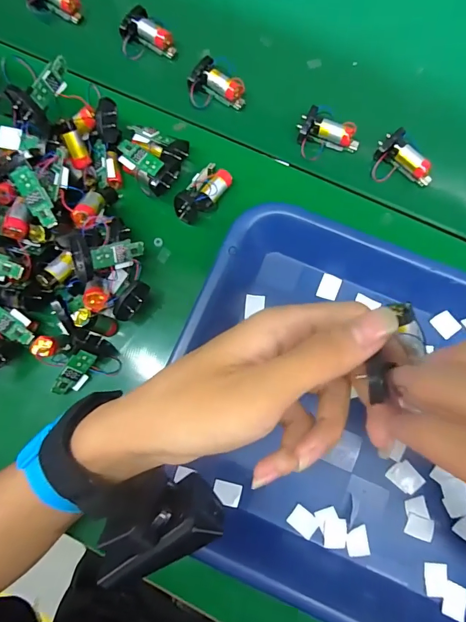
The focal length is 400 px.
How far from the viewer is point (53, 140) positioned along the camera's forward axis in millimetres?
310

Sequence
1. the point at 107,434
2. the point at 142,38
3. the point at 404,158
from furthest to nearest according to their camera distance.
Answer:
the point at 142,38, the point at 404,158, the point at 107,434

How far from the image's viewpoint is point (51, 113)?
313mm

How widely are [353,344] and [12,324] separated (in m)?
0.258

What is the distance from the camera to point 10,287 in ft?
1.054

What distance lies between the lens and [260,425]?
0.531ft

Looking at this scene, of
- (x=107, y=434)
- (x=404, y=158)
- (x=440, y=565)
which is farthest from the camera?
(x=404, y=158)

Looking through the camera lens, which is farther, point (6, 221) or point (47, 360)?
point (47, 360)

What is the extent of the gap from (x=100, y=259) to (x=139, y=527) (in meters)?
0.176

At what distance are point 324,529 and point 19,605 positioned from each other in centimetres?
22.0

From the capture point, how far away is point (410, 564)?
0.277 meters

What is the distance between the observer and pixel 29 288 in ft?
1.052

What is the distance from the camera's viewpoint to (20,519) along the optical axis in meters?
0.228

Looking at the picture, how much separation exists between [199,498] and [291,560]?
127mm

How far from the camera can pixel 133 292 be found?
29.8 cm

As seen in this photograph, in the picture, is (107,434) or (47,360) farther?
(47,360)

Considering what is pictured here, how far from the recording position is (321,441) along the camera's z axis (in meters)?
0.186

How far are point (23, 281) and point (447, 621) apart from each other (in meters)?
0.403

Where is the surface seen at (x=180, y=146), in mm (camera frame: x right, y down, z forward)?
(-44, -141, 339)

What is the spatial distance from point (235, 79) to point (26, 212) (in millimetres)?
211

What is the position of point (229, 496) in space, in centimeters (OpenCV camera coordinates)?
(-0.1, 13.6, 29.4)

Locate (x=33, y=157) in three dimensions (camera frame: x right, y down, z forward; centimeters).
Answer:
(-13.9, -10.9, 28.4)

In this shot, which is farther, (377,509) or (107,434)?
(377,509)
